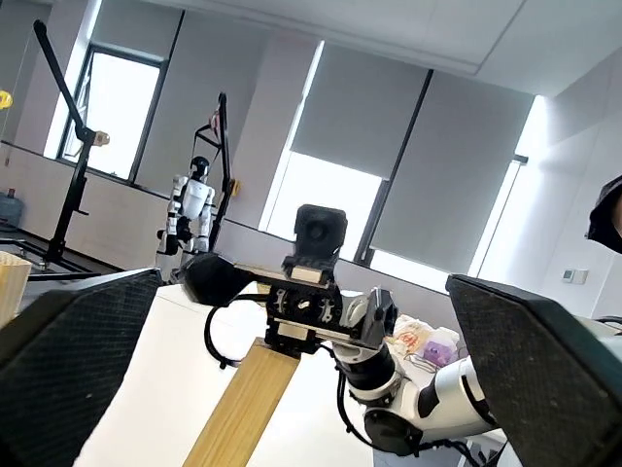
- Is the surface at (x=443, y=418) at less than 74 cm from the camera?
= Yes
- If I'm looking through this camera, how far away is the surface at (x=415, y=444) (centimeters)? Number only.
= 33.3
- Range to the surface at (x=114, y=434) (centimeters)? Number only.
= 36.0
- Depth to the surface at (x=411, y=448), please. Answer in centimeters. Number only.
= 33.1
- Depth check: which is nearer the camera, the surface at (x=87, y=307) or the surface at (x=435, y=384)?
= surface at (x=87, y=307)
